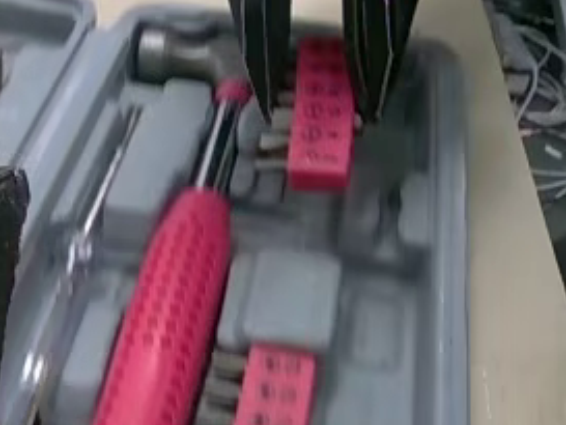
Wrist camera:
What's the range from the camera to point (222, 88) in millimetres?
258 millimetres
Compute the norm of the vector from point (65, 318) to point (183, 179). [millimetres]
53 millimetres
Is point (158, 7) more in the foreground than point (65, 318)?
No
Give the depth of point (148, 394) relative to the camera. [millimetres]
176 millimetres
